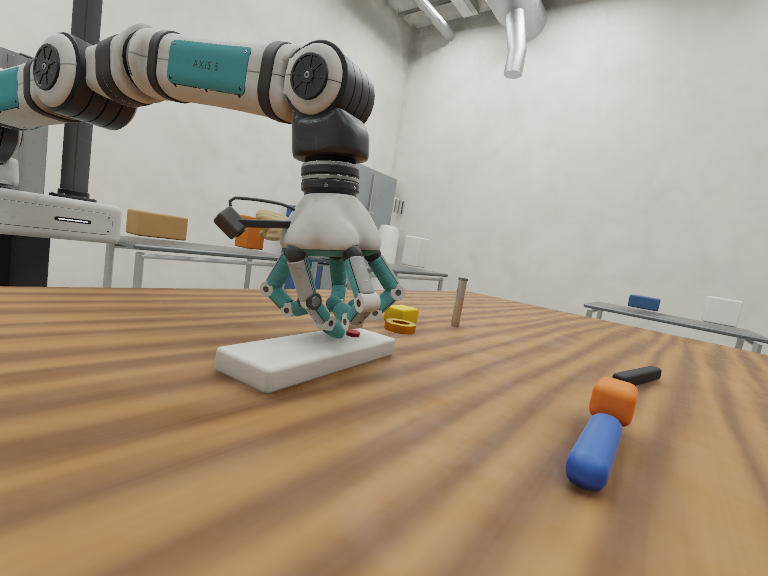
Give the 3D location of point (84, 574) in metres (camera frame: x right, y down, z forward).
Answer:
(-0.104, 0.099, 0.132)

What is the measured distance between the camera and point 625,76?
16.050ft

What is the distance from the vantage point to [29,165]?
829mm

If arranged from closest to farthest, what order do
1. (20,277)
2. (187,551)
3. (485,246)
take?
(187,551) < (20,277) < (485,246)

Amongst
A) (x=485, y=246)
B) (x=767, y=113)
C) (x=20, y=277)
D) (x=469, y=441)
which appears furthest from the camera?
(x=485, y=246)

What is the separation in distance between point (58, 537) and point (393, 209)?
692.0cm

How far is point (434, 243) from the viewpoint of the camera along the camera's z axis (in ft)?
21.401

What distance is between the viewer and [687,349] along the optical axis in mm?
934

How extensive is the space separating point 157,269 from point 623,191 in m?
5.707

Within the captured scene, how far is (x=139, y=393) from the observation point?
0.267 meters

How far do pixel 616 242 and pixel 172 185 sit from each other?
5398 mm

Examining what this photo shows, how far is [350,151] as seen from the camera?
359mm

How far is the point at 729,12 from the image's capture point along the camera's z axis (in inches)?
169.43

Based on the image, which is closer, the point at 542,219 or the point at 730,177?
the point at 730,177

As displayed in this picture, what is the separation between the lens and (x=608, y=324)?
121.4cm

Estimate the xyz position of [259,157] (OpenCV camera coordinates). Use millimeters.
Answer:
(-1602, -1679, 4897)

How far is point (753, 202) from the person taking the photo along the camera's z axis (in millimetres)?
4171

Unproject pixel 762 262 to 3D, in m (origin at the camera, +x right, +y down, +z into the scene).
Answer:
(4.101, -0.276, 4.124)

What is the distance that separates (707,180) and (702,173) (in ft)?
0.327

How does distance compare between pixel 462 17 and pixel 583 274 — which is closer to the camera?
pixel 583 274

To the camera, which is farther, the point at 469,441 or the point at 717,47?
the point at 717,47

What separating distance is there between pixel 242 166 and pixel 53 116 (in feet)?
14.891

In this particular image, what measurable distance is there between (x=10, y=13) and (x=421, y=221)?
524.3 centimetres
